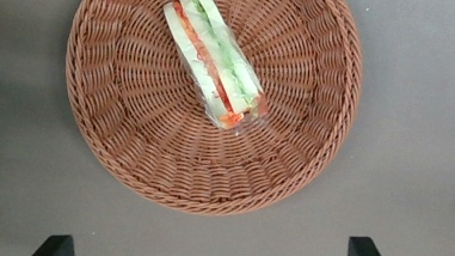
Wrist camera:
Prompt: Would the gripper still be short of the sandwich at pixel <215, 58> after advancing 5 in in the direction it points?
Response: yes

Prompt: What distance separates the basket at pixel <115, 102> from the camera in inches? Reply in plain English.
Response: Looking through the camera, the basket at pixel <115, 102> is about 19.8 in away.

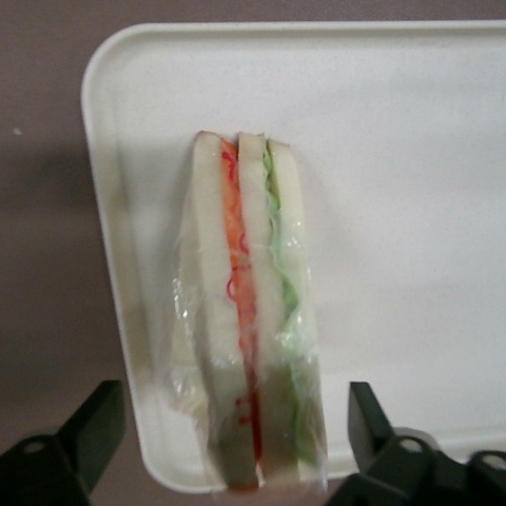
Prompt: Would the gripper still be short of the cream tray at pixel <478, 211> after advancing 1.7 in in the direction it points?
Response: yes

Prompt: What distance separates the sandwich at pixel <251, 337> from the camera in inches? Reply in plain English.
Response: Looking through the camera, the sandwich at pixel <251, 337> is about 5.7 in away.

